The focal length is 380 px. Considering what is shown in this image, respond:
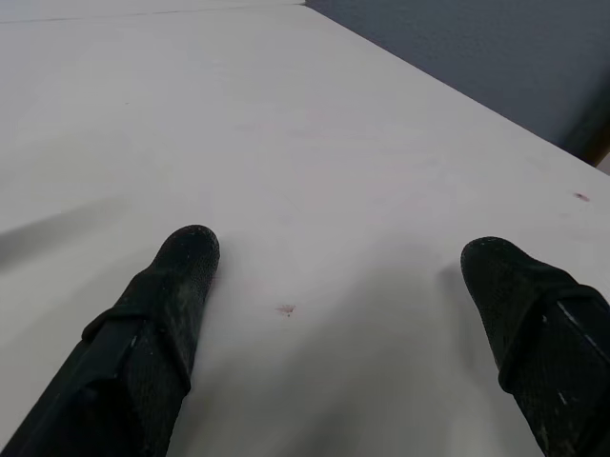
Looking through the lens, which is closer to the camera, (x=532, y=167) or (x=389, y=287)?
(x=389, y=287)

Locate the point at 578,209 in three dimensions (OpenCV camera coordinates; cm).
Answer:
(11.8, -0.8, 15.9)

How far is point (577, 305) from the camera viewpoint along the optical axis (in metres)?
0.064

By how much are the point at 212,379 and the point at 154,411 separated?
0.021m

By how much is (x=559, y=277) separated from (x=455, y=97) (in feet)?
0.626

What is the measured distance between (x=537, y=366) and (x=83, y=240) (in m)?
0.114

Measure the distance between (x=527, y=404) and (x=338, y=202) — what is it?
76 millimetres

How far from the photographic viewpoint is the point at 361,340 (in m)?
0.097

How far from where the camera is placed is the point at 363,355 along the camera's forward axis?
9.3 cm

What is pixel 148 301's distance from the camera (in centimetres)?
6.7

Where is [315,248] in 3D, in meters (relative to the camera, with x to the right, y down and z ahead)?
(0.005, 0.006, 0.118)

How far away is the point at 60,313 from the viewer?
0.295ft

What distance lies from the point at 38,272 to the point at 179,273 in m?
0.048

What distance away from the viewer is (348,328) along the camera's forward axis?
0.099m

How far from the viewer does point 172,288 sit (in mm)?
72

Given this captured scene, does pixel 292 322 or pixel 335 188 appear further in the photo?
pixel 335 188

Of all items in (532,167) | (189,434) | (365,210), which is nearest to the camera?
(189,434)

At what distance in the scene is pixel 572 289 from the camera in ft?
0.218

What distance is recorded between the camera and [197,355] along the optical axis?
0.089 meters

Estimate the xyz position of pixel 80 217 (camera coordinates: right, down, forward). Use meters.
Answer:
(-0.066, -0.003, 0.112)

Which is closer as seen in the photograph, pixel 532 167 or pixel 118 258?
pixel 118 258

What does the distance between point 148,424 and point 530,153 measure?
0.674 ft

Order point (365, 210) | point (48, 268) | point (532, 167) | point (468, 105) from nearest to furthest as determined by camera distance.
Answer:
point (48, 268) → point (365, 210) → point (532, 167) → point (468, 105)
